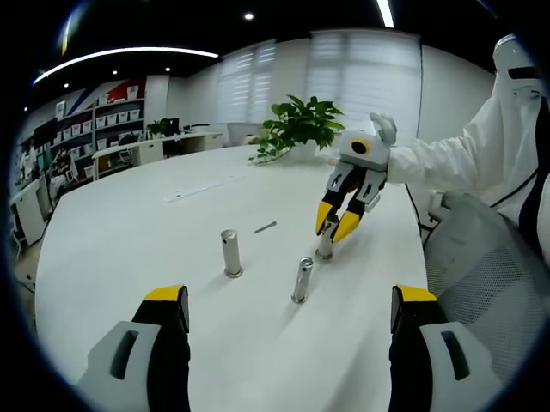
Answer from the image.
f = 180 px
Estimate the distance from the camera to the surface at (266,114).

The surface at (266,114) sits about 2.962 m away.

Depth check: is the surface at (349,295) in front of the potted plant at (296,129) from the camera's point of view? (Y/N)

Y

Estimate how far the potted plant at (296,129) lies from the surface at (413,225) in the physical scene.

I'd say 0.665 m.

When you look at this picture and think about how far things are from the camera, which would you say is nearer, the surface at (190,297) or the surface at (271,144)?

I'd say the surface at (190,297).

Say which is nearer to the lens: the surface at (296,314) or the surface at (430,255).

The surface at (296,314), I think.

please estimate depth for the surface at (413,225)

Around 0.413 m.

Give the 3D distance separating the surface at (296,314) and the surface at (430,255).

My estimate is 0.314 m.

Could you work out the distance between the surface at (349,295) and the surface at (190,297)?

approx 0.205 m

